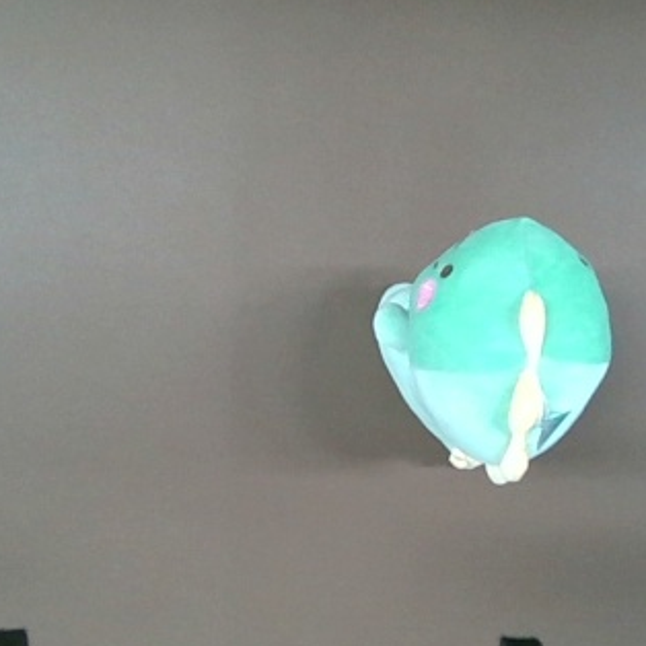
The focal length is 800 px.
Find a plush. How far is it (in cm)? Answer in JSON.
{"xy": [494, 346], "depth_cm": 38.5}
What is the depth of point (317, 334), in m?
0.557
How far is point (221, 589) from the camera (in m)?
0.576
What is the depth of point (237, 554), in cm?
57.4
